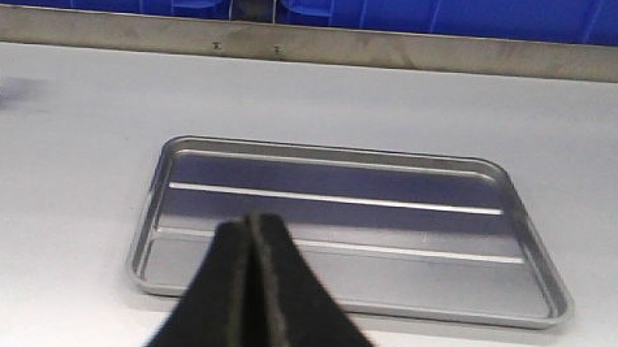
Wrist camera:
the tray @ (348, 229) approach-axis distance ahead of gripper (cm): 22.9
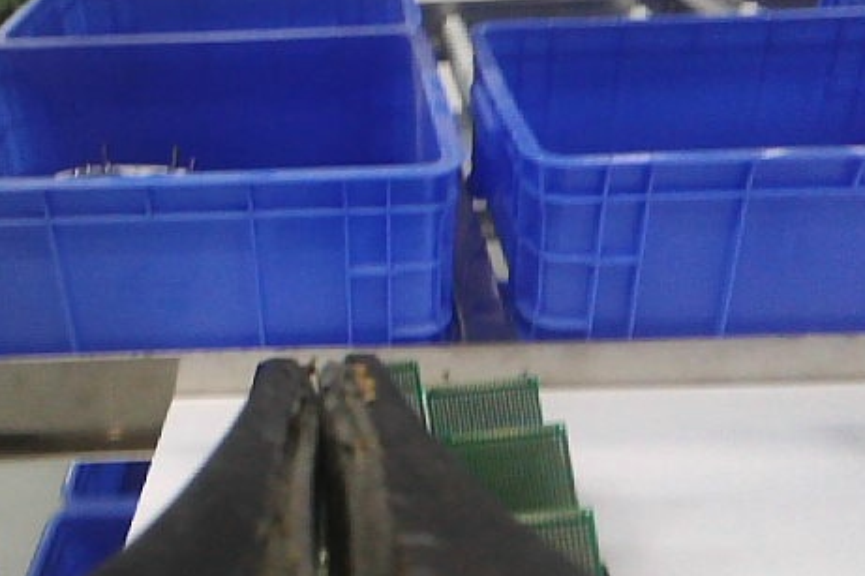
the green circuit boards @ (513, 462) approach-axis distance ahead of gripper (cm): 27.7
